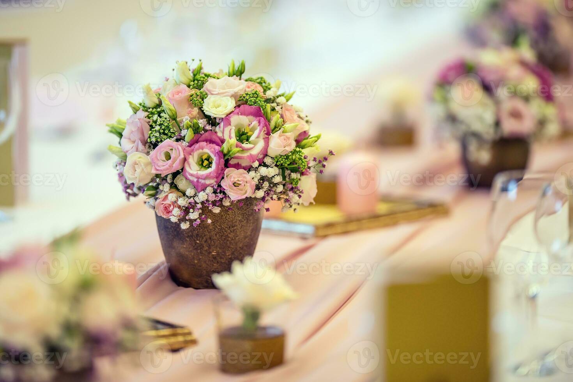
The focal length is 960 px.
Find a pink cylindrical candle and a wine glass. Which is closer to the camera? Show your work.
Pink cylindrical candle: at (358, 183), depth: about 133.6 cm
Wine glass: at (520, 252), depth: about 95.6 cm
Compare the depths: 95.6 < 133.6
Answer: wine glass
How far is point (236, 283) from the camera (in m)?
0.790
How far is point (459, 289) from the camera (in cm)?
73.1
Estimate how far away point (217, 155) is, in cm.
91.2
